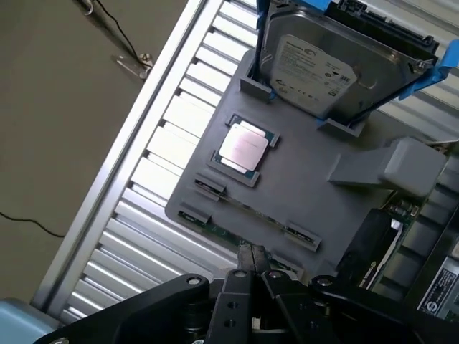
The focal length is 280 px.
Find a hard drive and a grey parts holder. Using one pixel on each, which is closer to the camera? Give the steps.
Hard drive: pixel (323, 64), depth ≈ 19.7 cm
Grey parts holder: pixel (309, 193), depth ≈ 30.3 cm
Comparison: 19.7 < 30.3
Closer to the camera: hard drive
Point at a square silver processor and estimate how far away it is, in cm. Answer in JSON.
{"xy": [244, 149], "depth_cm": 29.3}
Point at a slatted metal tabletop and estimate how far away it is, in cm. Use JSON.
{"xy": [166, 150], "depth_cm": 32.1}
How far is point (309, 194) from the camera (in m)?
0.303
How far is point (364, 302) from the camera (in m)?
0.090
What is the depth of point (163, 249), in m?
0.322
